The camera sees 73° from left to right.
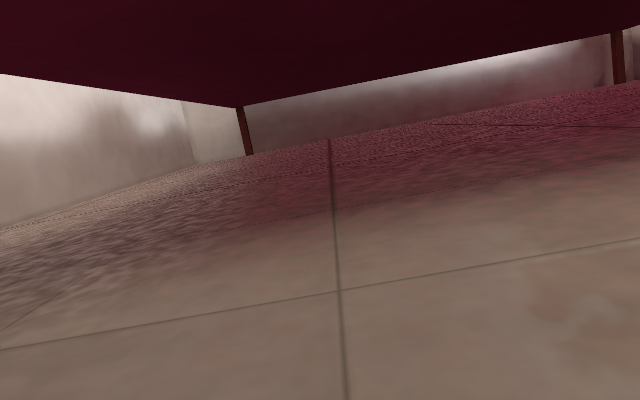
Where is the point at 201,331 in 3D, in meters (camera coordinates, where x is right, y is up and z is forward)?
(-0.163, -0.181, 0.591)

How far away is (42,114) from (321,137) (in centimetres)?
376.8

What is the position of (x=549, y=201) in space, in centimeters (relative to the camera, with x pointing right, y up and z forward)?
(47.5, -0.3, 89.1)

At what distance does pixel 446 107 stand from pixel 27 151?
16.772 ft

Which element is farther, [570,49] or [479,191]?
[570,49]

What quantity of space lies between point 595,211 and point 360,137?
14.211 ft

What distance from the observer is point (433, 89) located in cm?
614.7

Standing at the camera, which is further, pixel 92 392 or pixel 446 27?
pixel 446 27

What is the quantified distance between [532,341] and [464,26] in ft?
9.425

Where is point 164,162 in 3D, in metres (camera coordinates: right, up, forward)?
(-1.888, 0.455, 5.230)

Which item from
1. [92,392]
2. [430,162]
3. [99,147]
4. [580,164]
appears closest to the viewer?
[92,392]

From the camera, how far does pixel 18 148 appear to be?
283.7 cm

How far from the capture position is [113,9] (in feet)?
4.206

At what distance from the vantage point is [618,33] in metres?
5.692

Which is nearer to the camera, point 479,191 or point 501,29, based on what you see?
point 479,191

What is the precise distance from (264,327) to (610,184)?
813 mm

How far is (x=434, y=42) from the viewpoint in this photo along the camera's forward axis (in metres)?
3.366

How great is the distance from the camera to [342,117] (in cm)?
623.6

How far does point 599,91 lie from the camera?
488.4 cm

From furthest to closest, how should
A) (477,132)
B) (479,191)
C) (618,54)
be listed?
(618,54) → (477,132) → (479,191)

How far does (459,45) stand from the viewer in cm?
388.6

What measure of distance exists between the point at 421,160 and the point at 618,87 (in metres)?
4.382

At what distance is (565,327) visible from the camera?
434mm
